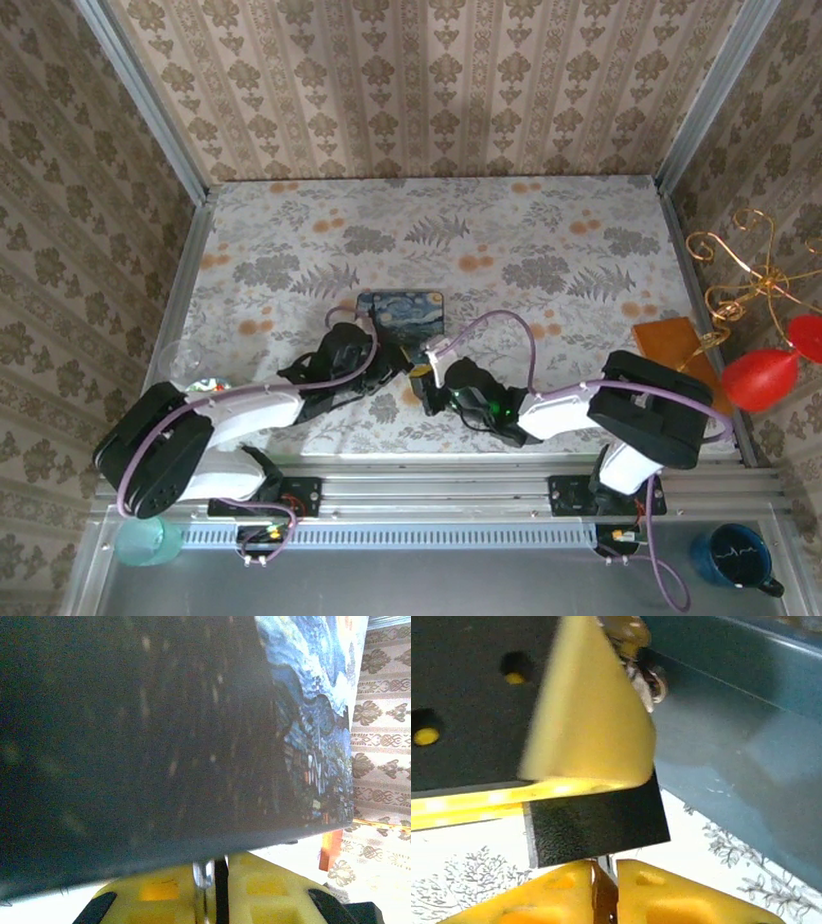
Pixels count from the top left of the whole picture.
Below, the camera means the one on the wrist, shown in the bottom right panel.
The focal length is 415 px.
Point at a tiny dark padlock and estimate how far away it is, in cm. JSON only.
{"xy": [594, 827], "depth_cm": 8.7}
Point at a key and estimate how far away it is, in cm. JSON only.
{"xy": [605, 899], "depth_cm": 8.3}
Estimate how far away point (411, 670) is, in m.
0.061
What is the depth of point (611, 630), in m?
0.097
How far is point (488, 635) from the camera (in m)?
0.067
